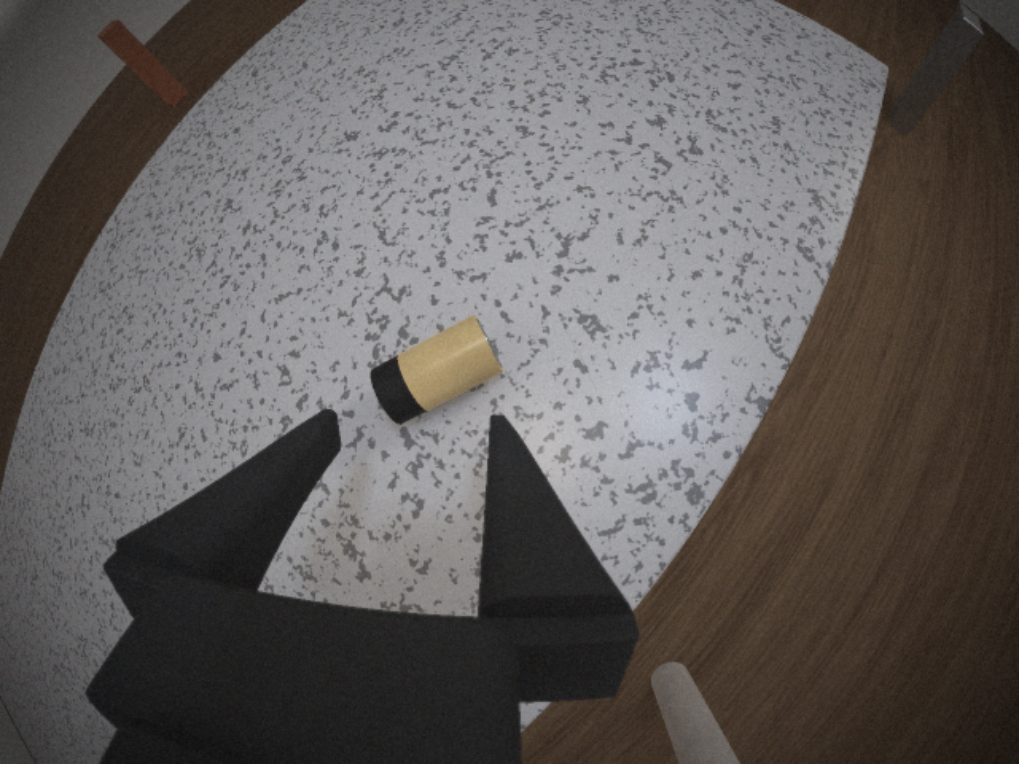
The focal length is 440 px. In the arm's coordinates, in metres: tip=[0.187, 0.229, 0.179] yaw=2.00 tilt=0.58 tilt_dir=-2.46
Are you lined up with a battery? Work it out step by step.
Battery: pixel (435, 371)
Spot straight below the gripper: (466, 446)
Gap right in the image ≈ -0.009 m
Gap up in the image ≈ 0.034 m
Image right, in the arm's axes = (cos(yaw), sin(yaw)) = (cos(2.00), sin(2.00)) = (-0.416, 0.909)
Image up, in the arm's axes = (-sin(yaw), cos(yaw)) = (-0.909, -0.416)
Move = gap right · image right + gap up · image up = -0.009 · (-0.416, 0.909) + 0.034 · (-0.909, -0.416) = (-0.027, -0.022) m
New position = tip + move = (0.187, 0.229) + (-0.027, -0.022) = (0.160, 0.207) m
Distance to move = √((-0.027)² + (-0.022)²) = 0.035 m
Lined up (within 0.02 m)? 0.035 ≥ 0.02, so no
